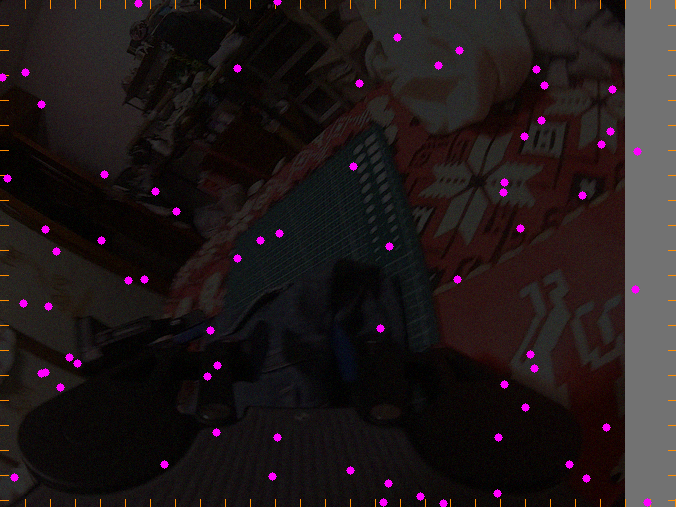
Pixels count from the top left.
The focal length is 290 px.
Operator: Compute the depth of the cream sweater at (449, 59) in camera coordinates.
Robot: 15.1cm
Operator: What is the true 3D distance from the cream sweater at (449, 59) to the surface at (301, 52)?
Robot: 168.8cm
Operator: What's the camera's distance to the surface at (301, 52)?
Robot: 143.3cm
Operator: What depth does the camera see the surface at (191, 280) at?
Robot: 60.0cm
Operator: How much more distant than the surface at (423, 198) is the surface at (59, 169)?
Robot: 149.1cm
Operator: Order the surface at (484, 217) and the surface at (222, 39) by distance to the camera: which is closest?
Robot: the surface at (484, 217)
